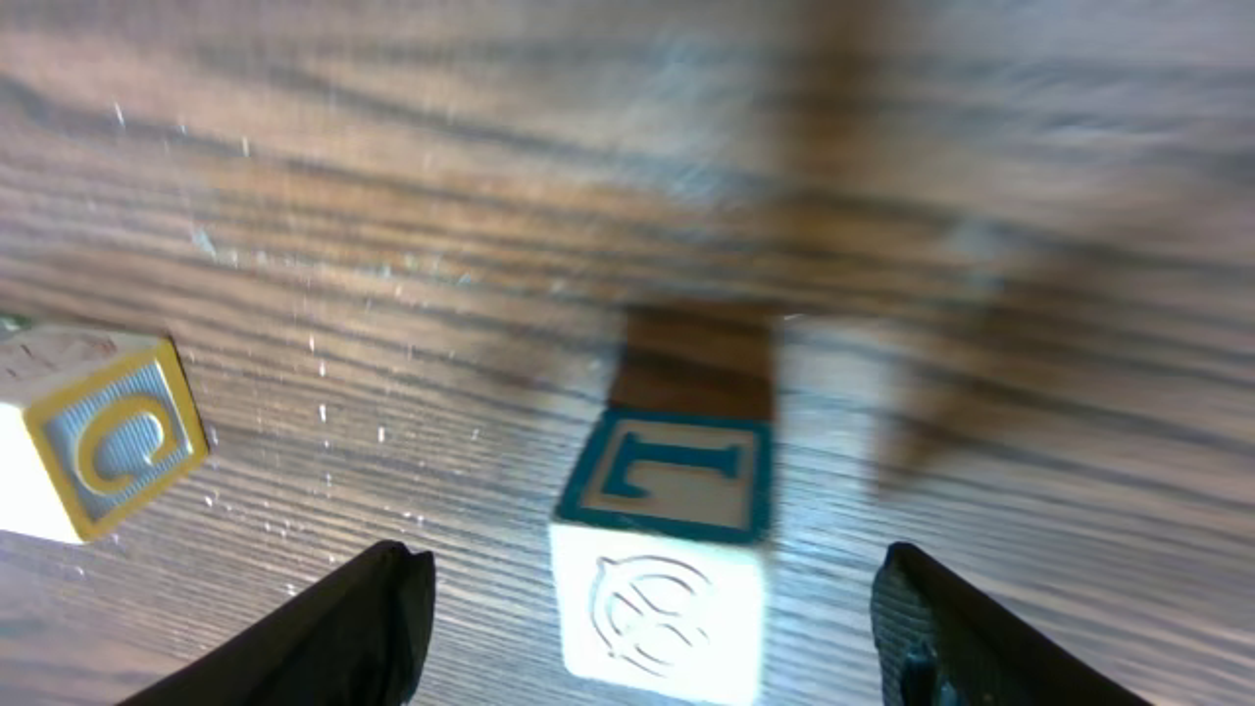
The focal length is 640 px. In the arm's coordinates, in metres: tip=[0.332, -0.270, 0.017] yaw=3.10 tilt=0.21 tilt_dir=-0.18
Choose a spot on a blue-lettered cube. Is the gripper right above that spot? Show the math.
Blue-lettered cube: at (659, 528)
Spot straight below the gripper: (623, 579)
Gap right in the picture ≈ 0.006 m
Gap up in the picture ≈ 0.015 m
Picture right, in the arm's axes = (cos(yaw), sin(yaw)) = (cos(3.10), sin(3.10)) = (-0.999, 0.042)
Picture up, in the arm's axes = (-sin(yaw), cos(yaw)) = (-0.042, -0.999)
Move = gap right × picture right + gap up × picture up = 0.006 × (-0.999, 0.042) + 0.015 × (-0.042, -0.999) = (-0.007, -0.015) m
Goal = tip + move = (0.332, -0.270) + (-0.007, -0.015) = (0.325, -0.285) m
Length of the move = √((-0.007)² + (-0.015)²) = 0.017 m
Lined up (within 0.02 m)? 0.017 < 0.02, so yes
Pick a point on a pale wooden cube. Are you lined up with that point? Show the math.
Pale wooden cube: at (102, 440)
Spot straight below the gripper: (623, 579)
Gap right in the picture ≈ -0.098 m
Gap up in the picture ≈ 0.007 m
Picture right, in the arm's axes = (cos(yaw), sin(yaw)) = (cos(3.10), sin(3.10)) = (-0.999, 0.042)
Picture up, in the arm's axes = (-sin(yaw), cos(yaw)) = (-0.042, -0.999)
Move = gap right × picture right + gap up × picture up = -0.098 × (-0.999, 0.042) + 0.007 × (-0.042, -0.999) = (0.098, -0.011) m
Goal = tip + move = (0.332, -0.270) + (0.098, -0.011) = (0.430, -0.281) m
Length of the move = √(0.098² + (-0.011)²) = 0.099 m
Lined up (within 0.02 m)? 0.099 ≥ 0.02, so no
